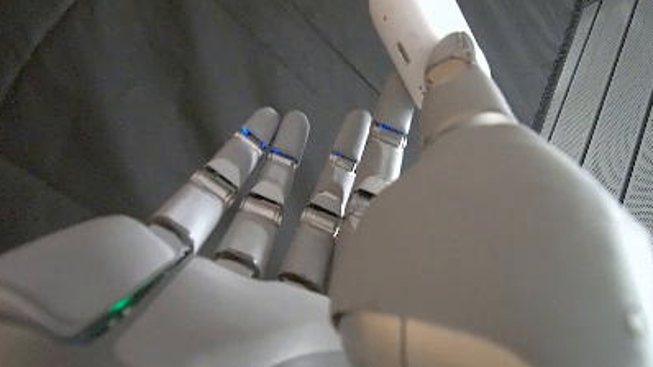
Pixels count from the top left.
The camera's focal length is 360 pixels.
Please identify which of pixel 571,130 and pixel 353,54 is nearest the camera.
That would be pixel 353,54.
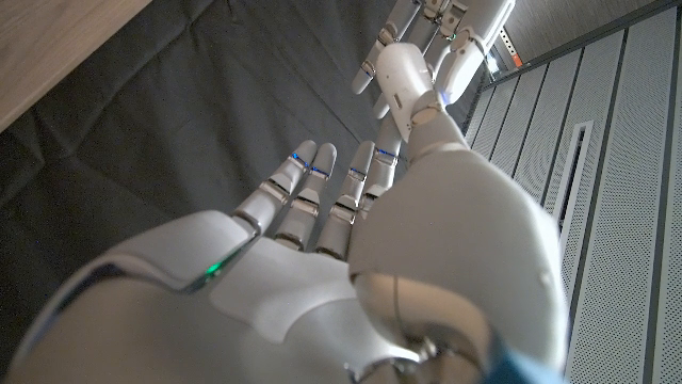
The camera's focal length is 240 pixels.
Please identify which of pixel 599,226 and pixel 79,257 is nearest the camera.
That would be pixel 79,257.
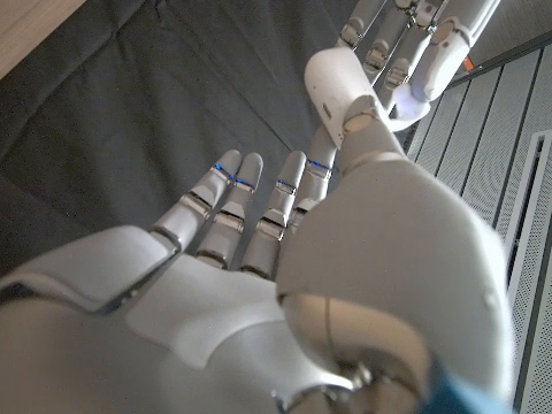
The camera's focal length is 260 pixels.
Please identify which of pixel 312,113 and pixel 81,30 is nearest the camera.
That would be pixel 81,30.
